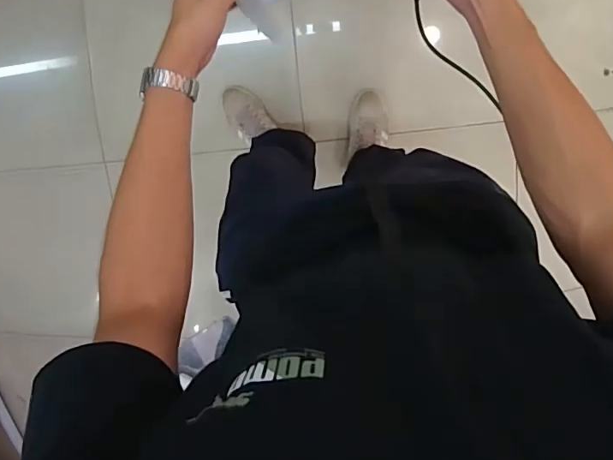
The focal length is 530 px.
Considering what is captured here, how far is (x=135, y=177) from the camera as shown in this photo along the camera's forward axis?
44.8 cm

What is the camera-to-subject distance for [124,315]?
16.38 inches

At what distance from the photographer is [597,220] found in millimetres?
373

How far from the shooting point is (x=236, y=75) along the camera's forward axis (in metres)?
1.226

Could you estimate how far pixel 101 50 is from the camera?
48.68 inches

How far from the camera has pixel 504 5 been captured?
42.4cm

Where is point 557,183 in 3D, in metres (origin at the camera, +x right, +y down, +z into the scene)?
(0.204, -0.032, 0.394)

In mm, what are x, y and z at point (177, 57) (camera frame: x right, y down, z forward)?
(-123, -155, 460)

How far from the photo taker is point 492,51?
1.445ft

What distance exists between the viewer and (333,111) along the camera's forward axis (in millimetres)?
1343

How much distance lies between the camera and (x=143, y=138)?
45.4 centimetres
